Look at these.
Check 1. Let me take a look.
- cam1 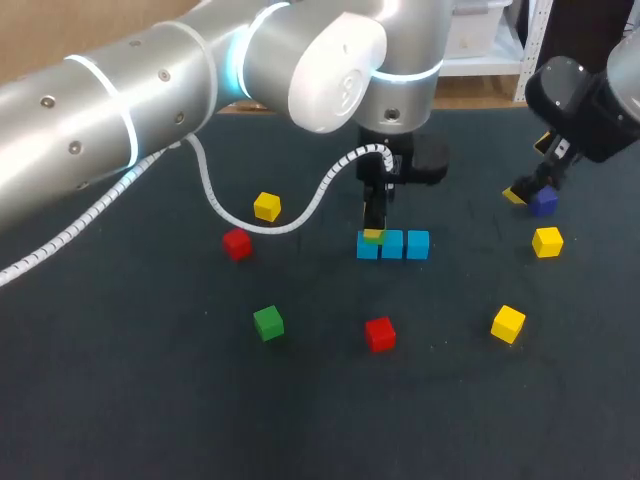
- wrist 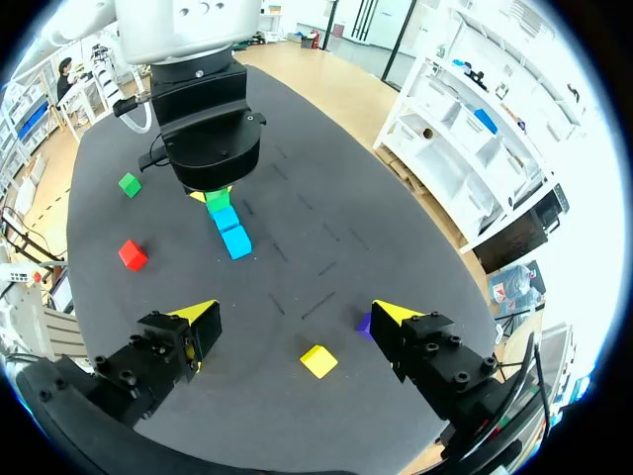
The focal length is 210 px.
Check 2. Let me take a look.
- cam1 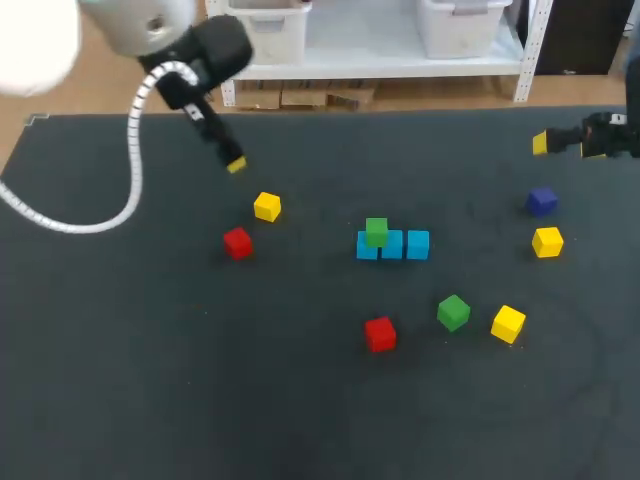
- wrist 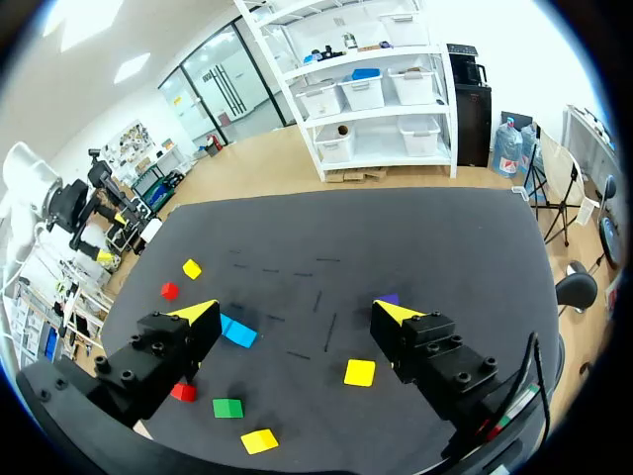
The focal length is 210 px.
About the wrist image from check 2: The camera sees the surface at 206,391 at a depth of 0.243 metres.
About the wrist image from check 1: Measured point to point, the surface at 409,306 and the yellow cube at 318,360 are 0.170 metres apart.
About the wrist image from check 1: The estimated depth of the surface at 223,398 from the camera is 0.186 metres.
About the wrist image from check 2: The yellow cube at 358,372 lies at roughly 0.185 metres from the camera.
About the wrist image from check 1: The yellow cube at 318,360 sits 0.205 metres from the camera.
